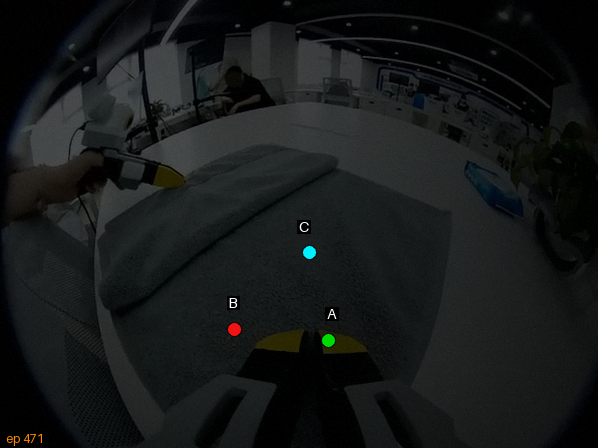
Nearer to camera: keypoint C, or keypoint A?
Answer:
Keypoint A is closer to the camera.
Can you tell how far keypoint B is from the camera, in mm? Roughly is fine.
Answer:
It's 113 mm away.
